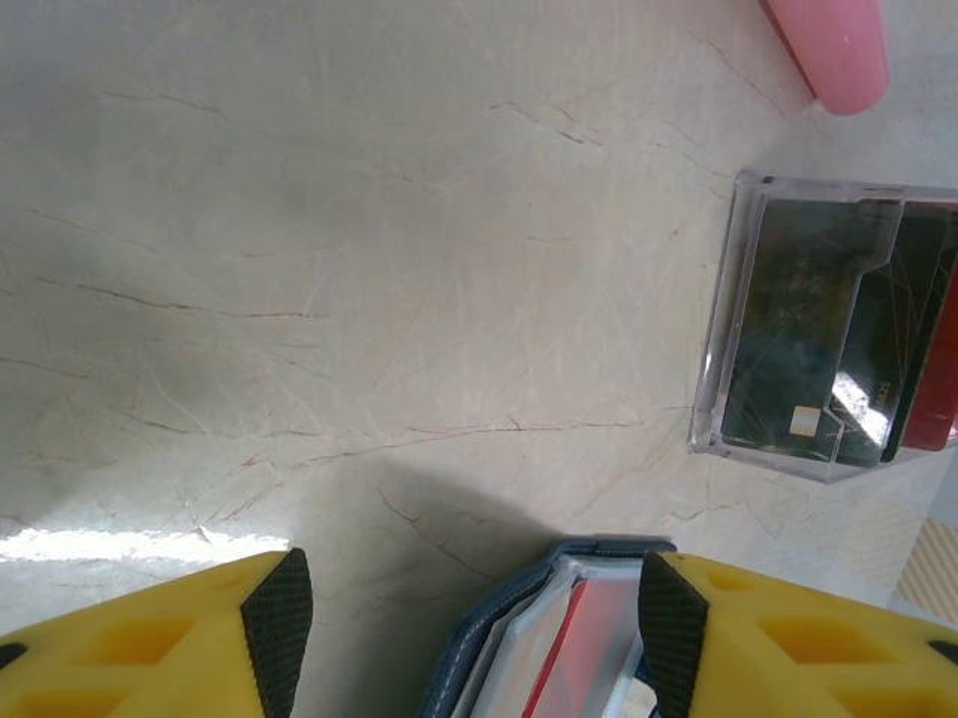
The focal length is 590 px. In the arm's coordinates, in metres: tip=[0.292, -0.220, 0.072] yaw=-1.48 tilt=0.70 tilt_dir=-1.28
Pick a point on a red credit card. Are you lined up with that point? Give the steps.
Red credit card: pixel (936, 400)
Where the gripper would land, going straight down: (320, 459)
Error right in the picture: about 0.164 m
Error up in the picture: about -0.005 m, after correcting for the viewing angle (in raw pixels, the point is above the landing spot)
Picture right, in the arm's axes = (cos(yaw), sin(yaw)) = (cos(-1.48), sin(-1.48)) = (0.091, -0.996)
Picture up, in the arm's axes = (-sin(yaw), cos(yaw)) = (0.996, 0.091)
Move = error right * picture right + error up * picture up = 0.164 * (0.091, -0.996) + (-0.005) * (0.996, 0.091) = (0.010, -0.164) m
Goal = tip + move = (0.292, -0.220) + (0.010, -0.164) = (0.302, -0.384) m
Length of the move = sqrt(0.010^2 + (-0.164)^2) = 0.164 m
Lined up (within 0.02 m)? 0.164 >= 0.02, so no
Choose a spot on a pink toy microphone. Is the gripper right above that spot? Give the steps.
Pink toy microphone: pixel (836, 36)
Where the gripper would land, going straight down: (320, 459)
Error right in the picture: about 0.164 m
Error up in the picture: about 0.101 m
Picture right, in the arm's axes = (cos(yaw), sin(yaw)) = (cos(-1.48), sin(-1.48)) = (0.091, -0.996)
Picture up, in the arm's axes = (-sin(yaw), cos(yaw)) = (0.996, 0.091)
Move = error right * picture right + error up * picture up = 0.164 * (0.091, -0.996) + 0.101 * (0.996, 0.091) = (0.116, -0.154) m
Goal = tip + move = (0.292, -0.220) + (0.116, -0.154) = (0.408, -0.374) m
Length of the move = sqrt(0.116^2 + (-0.154)^2) = 0.193 m
Lined up (within 0.02 m)? 0.193 >= 0.02, so no
